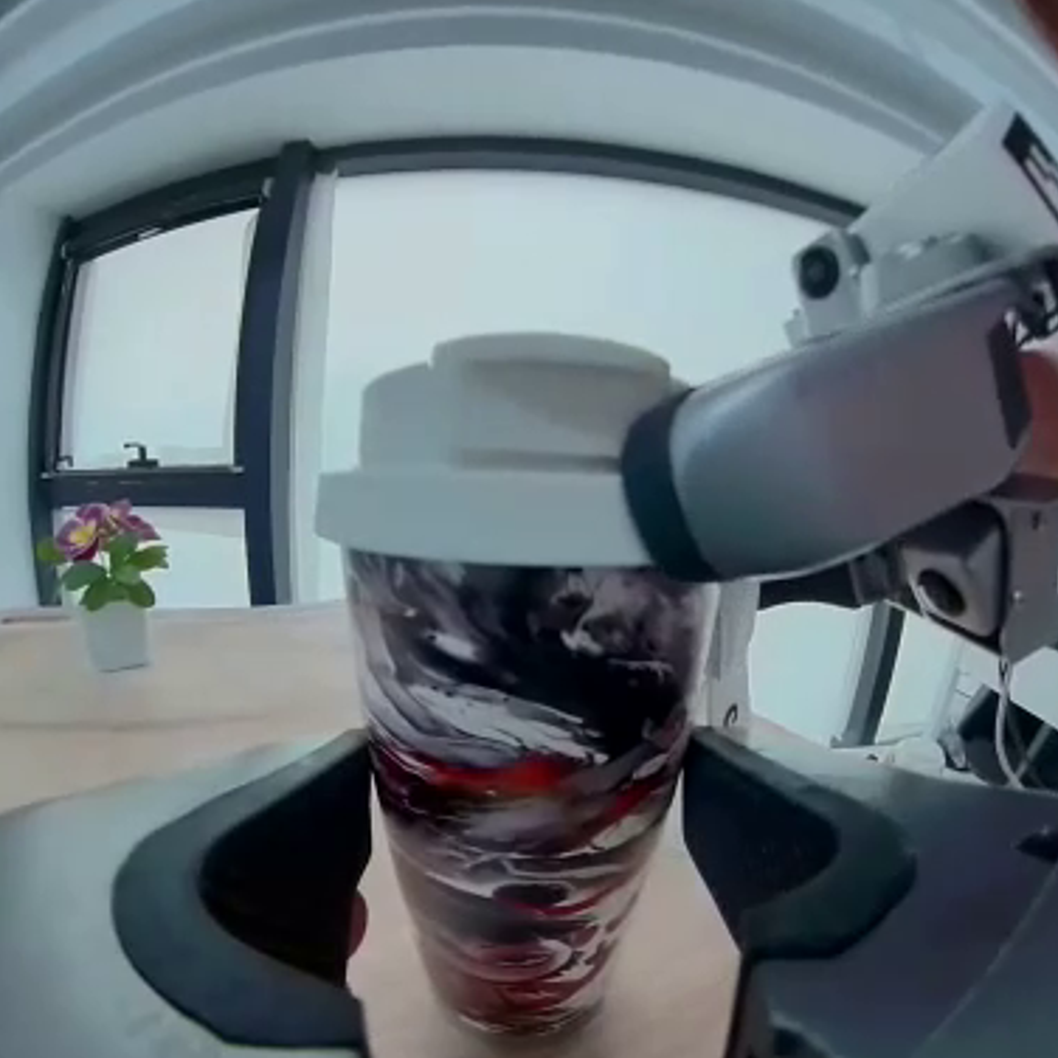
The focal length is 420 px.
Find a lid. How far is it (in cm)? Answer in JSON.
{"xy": [493, 445], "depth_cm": 6.6}
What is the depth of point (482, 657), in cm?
7.0
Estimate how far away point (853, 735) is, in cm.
108.2
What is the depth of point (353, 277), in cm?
93.3
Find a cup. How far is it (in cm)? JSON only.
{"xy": [530, 665], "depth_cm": 7.0}
